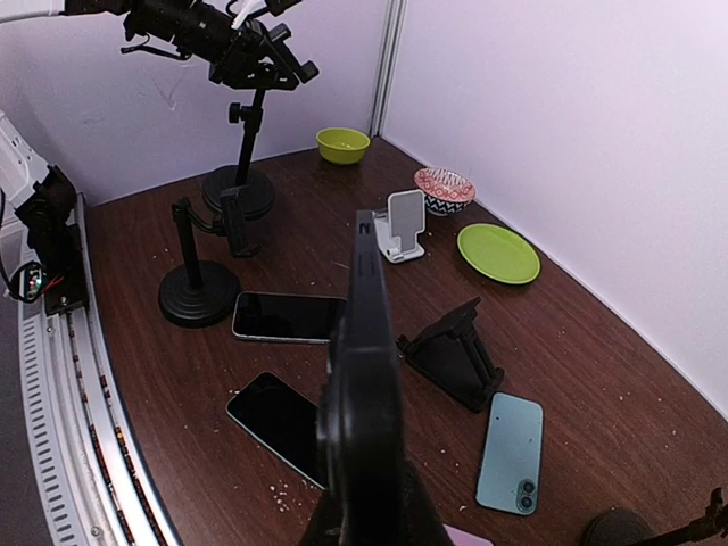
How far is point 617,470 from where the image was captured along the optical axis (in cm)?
36.9

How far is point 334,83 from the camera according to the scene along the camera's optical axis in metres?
0.834

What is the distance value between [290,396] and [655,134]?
64.1cm

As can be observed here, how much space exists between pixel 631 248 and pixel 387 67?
0.689 meters

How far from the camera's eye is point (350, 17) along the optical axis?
73.4cm

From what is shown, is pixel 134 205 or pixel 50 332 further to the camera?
pixel 134 205

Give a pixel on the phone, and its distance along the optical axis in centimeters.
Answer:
(290,317), 47.4 centimeters

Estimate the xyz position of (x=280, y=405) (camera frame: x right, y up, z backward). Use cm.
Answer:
(-9.4, -14.3, -38.5)

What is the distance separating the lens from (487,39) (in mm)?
644

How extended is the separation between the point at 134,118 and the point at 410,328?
0.622 metres

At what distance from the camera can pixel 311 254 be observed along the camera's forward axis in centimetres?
57.6

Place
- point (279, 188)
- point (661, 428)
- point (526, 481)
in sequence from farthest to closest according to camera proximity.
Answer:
1. point (279, 188)
2. point (661, 428)
3. point (526, 481)

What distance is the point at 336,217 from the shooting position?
65.6 cm

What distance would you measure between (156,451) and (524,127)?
76.0cm

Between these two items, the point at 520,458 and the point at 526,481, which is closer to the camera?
the point at 526,481

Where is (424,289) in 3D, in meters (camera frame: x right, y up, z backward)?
(0.081, -0.028, -0.559)

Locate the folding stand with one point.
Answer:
[455,353]

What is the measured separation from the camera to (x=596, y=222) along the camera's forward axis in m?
0.600

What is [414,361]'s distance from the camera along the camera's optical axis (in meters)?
0.455
